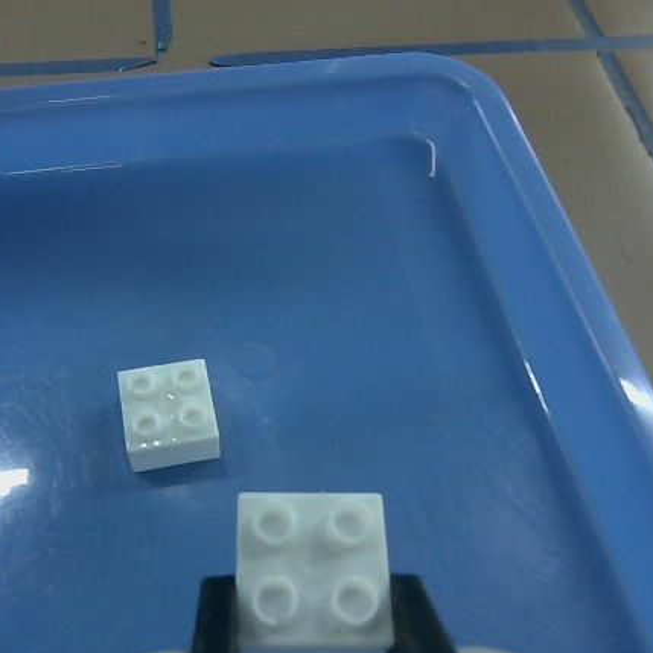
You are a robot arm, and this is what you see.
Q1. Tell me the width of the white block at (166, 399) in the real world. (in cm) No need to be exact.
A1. Approximately 3 cm.

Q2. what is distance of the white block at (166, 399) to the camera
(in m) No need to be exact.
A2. Approximately 0.22 m.

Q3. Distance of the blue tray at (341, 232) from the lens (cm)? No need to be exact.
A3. Approximately 29 cm.

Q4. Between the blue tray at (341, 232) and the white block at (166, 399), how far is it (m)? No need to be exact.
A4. Approximately 0.11 m.

